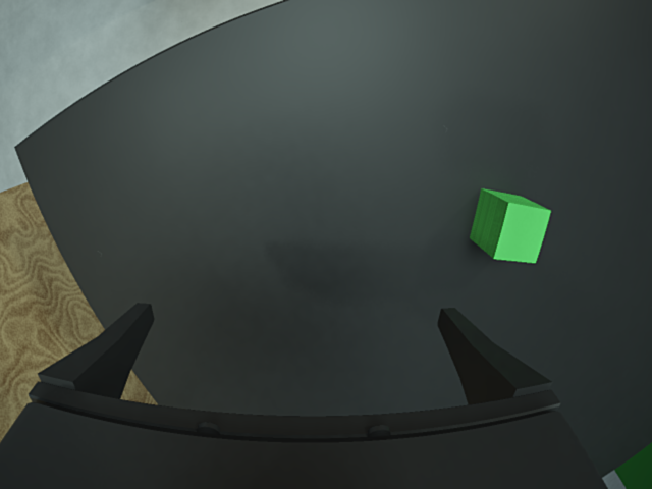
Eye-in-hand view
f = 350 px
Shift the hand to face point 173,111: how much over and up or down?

Adjust 7.3 centimeters left and 6.9 centimeters up.

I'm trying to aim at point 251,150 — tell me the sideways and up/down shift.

Roughly 2.7 centimeters left and 4.4 centimeters up.

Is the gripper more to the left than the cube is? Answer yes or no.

yes

